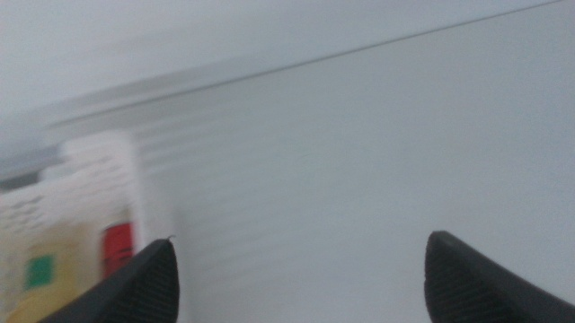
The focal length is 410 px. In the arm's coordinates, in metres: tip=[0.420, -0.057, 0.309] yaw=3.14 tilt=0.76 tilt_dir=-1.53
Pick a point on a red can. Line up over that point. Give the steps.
Red can: pixel (118, 248)
Spot straight below the gripper: (312, 306)
Gap right in the picture: about -0.181 m
Gap up in the picture: about 0.059 m
Picture right, in the arm's axes = (cos(yaw), sin(yaw)) = (cos(3.14), sin(3.14)) = (-1.000, 0.002)
Picture up, in the arm's axes = (-sin(yaw), cos(yaw)) = (-0.002, -1.000)
Move = gap right * picture right + gap up * picture up = -0.181 * (-1.000, 0.002) + 0.059 * (-0.002, -1.000) = (0.181, -0.059) m
Goal = tip + move = (0.420, -0.057) + (0.181, -0.059) = (0.601, -0.116) m
Length of the move = sqrt(0.181^2 + (-0.059)^2) = 0.190 m
Lined up to begin with (within 0.02 m)? 0.190 >= 0.02, so no
